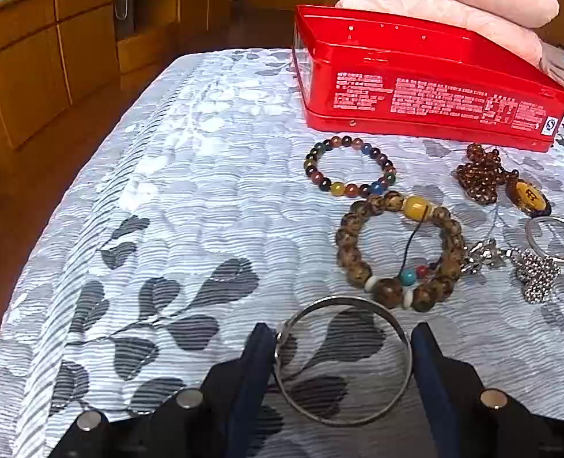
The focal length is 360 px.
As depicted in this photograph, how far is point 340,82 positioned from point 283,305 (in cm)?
16.6

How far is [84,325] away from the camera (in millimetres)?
139

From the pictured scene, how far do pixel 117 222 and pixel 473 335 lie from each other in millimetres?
193

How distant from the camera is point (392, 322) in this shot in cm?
14.0

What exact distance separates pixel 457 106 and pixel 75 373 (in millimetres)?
301

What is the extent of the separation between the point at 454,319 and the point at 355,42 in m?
0.397

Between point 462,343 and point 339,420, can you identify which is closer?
point 339,420

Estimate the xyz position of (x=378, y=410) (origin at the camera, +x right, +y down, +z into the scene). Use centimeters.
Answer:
(3.3, 6.7, 11.4)

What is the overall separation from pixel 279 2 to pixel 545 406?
4.285 m

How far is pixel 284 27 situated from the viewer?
8.816 feet

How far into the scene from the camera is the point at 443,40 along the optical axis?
1.328ft

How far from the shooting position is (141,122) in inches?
10.83

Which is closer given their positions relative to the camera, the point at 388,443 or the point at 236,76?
the point at 388,443

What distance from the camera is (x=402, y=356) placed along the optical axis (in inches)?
5.14

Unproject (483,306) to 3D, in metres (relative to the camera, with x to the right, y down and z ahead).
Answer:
(0.095, 0.037, 0.147)

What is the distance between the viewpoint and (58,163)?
1.097 metres

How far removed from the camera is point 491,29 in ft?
2.538

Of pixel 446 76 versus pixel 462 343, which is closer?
pixel 462 343

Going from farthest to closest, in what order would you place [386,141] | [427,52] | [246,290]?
[427,52], [386,141], [246,290]

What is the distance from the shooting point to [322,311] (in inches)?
5.82

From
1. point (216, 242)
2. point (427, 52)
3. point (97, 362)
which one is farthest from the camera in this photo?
point (427, 52)

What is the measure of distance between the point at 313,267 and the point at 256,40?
2.534 meters

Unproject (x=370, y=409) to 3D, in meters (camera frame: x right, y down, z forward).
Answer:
(0.031, 0.066, 0.115)
